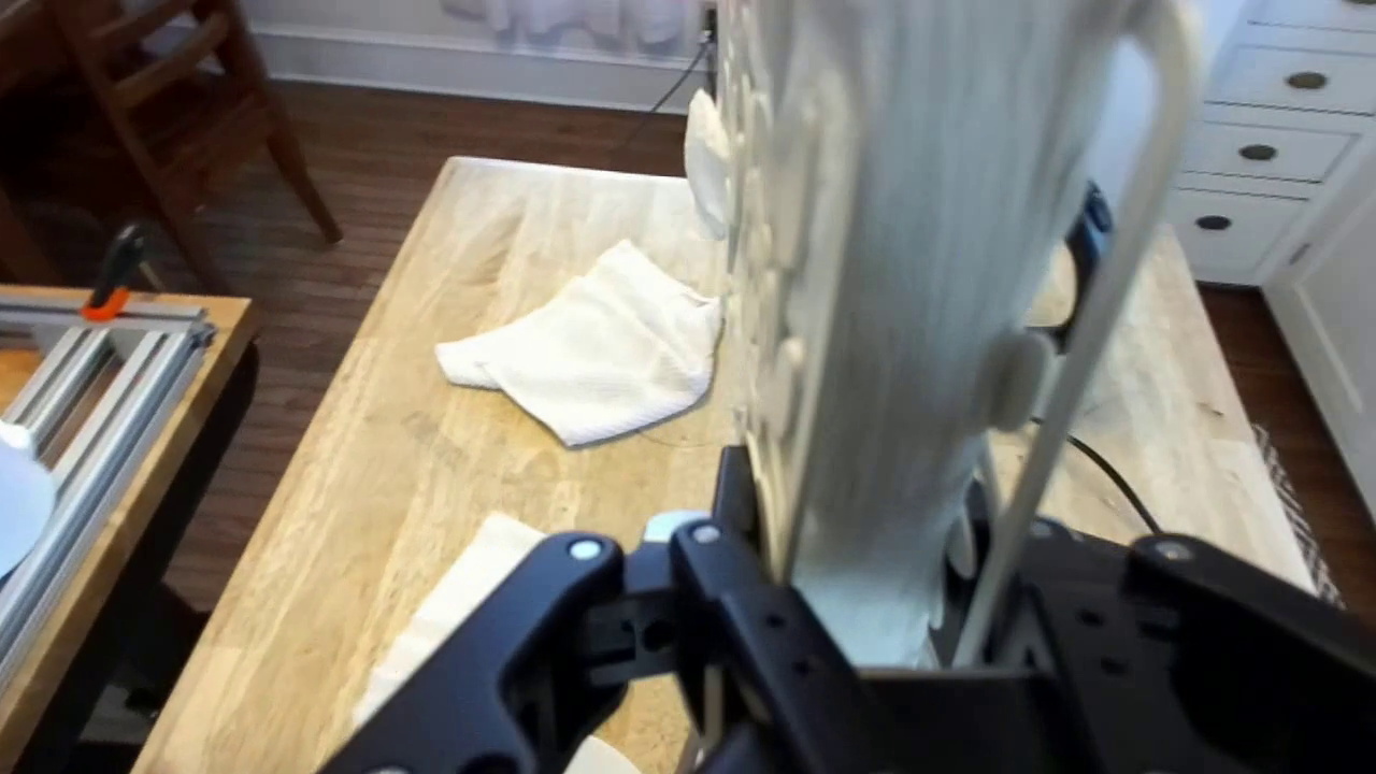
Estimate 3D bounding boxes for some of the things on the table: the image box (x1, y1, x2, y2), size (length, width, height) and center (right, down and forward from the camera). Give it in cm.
- white cloth: [435, 241, 721, 447], [21.6, 17.5, 1.6], [-7.5, -2.8, 67.7] cm

